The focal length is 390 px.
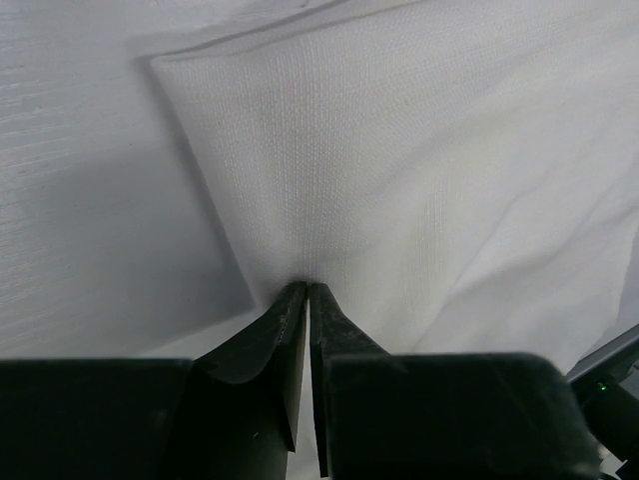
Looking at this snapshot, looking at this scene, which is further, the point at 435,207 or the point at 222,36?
the point at 435,207

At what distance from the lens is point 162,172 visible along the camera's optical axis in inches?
4.06

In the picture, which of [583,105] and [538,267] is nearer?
[583,105]

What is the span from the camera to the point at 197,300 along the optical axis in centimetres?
13.0

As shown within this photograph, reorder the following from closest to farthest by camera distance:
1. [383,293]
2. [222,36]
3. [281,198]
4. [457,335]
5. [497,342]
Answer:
[222,36] < [281,198] < [383,293] < [457,335] < [497,342]

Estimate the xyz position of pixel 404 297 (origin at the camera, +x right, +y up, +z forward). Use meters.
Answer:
(0.038, -0.024, 0.180)

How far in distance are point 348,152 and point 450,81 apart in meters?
0.04

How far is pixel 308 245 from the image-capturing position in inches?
5.48

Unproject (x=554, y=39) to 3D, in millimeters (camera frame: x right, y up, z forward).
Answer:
(86, 76, 143)

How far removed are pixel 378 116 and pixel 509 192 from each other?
0.09 m

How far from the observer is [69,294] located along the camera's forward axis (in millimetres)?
109

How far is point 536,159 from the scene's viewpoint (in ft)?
0.58

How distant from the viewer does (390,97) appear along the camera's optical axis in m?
0.12

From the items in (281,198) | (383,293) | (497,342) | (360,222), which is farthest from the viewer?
(497,342)

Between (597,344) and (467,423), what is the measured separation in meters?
0.45

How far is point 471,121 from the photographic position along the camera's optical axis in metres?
0.15

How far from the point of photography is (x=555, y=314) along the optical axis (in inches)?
11.28

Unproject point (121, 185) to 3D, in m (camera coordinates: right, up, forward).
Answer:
(-0.052, 0.015, 0.100)

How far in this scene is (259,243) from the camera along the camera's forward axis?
12.9 centimetres

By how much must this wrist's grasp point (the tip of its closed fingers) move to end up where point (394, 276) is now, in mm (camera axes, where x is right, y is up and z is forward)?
(37, 3, 20)

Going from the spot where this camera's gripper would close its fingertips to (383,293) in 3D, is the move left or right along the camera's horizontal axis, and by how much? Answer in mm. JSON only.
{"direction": "right", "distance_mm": 33}

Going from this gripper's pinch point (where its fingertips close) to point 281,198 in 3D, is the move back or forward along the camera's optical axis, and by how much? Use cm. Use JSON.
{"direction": "back", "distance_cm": 2.5}

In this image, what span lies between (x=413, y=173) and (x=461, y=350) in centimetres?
14.5

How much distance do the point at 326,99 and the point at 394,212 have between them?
0.05 metres

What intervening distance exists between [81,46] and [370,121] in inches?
3.13

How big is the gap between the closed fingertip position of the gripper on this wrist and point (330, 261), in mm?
14

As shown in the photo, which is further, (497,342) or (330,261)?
(497,342)
